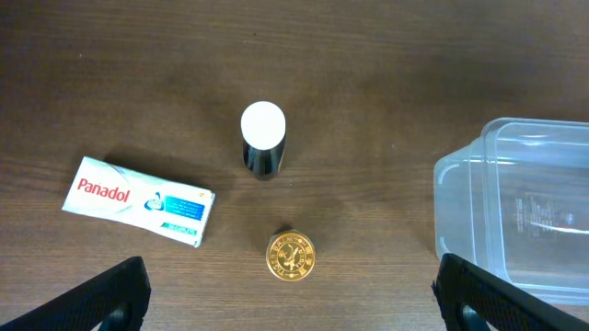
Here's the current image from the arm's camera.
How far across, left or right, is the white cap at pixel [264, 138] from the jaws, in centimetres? That's 2.0 cm to the left.
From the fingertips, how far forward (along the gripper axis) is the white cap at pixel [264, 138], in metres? Roughly 0.120 m ahead of the tips.
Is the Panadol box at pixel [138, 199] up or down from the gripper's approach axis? To aim directly at the Panadol box at pixel [138, 199], the end effector must shift, in its own frame, down.
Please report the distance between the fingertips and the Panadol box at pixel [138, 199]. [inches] It measures 8.4 in.
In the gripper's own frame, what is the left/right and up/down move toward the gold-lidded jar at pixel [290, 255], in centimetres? You'd move 0.4 cm to the left and 10.0 cm down.
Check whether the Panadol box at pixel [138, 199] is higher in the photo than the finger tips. Yes.
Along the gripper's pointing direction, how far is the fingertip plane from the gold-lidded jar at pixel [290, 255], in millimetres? Roughly 115 mm.
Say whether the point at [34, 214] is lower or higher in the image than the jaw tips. The point at [34, 214] is higher in the image.
